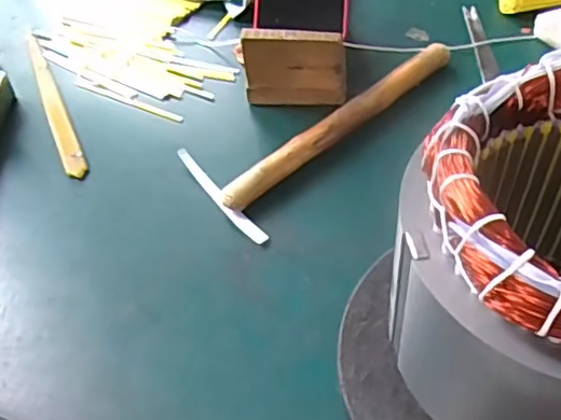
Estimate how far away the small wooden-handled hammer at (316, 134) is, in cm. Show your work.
Edges: (183, 165), (450, 53)
Actual span parallel to the image plane ≈ 23.5 cm
Span in the image = √((450 - 183)² + (165 - 53)²) = 290 px
Focal length ≈ 630 px
Distance = focal length × actual span / span in the image = 630 × 23.5 / 290 = 51.1 cm
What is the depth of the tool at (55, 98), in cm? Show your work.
Edges: (30, 35), (80, 179)
Actual span parallel to the image plane ≈ 13.2 cm
Span in the image = √((80 - 30)² + (179 - 35)²) = 152 px
Distance = focal length × actual span / span in the image = 630 × 13.2 / 152 = 54.7 cm
